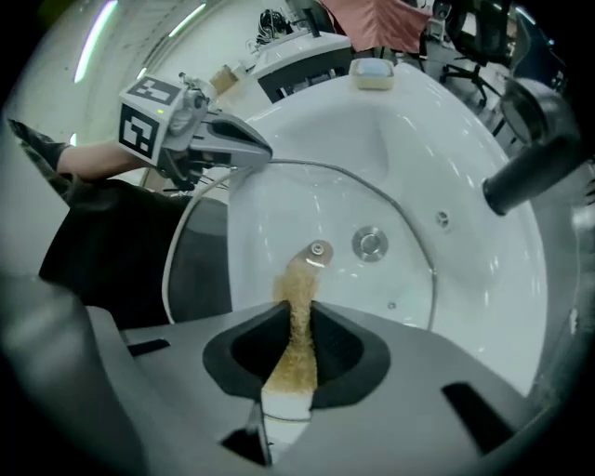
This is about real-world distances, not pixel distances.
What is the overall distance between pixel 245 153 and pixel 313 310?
7.37 inches

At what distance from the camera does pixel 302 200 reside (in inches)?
9.31

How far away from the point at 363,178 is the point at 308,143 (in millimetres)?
115

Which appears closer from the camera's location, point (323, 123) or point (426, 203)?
point (426, 203)

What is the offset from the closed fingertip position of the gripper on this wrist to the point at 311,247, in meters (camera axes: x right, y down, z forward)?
(0.021, -0.039, 0.056)

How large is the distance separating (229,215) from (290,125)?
18.2cm

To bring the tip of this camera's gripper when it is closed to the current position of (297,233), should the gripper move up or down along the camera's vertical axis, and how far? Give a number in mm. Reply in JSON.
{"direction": "up", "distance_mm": 56}

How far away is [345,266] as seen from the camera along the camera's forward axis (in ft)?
0.741

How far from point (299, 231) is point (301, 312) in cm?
13.7

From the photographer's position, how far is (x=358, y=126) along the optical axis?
187 millimetres

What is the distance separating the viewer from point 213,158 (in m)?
0.142

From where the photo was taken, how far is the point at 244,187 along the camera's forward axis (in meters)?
0.201

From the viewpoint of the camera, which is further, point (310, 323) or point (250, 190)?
point (250, 190)

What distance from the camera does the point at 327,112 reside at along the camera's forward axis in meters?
0.184

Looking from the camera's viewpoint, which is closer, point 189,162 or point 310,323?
point 310,323

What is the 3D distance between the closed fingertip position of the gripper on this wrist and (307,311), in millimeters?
15

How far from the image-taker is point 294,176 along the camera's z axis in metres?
0.234

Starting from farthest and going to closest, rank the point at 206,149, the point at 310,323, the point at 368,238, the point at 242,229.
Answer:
1. the point at 368,238
2. the point at 242,229
3. the point at 206,149
4. the point at 310,323

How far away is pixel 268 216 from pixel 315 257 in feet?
0.299

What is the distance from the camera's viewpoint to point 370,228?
0.224m

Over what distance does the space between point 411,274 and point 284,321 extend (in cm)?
19.5

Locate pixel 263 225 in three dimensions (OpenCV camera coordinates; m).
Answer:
(-0.050, -0.014, 0.192)

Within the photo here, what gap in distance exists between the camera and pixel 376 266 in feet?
0.684

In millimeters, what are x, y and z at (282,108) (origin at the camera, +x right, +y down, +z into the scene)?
(-34, -247, 216)

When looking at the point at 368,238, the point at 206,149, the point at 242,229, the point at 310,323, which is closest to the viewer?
the point at 310,323

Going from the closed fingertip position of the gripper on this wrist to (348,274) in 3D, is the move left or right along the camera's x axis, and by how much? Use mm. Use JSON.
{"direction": "right", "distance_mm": 87}

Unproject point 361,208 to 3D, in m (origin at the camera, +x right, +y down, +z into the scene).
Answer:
(0.108, -0.047, 0.232)
